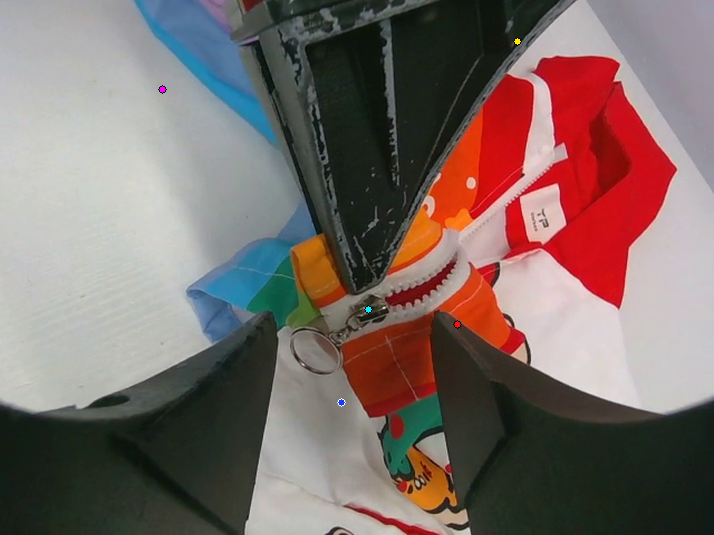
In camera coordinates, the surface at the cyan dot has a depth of 14.5 centimeters.
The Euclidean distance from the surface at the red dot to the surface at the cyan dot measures 3.0 centimeters.
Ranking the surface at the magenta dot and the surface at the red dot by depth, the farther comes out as the surface at the magenta dot.
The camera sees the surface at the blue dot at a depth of 25.7 centimeters.
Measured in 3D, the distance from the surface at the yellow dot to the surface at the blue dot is 20.6 centimeters.
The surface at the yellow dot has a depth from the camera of 11.4 centimeters.
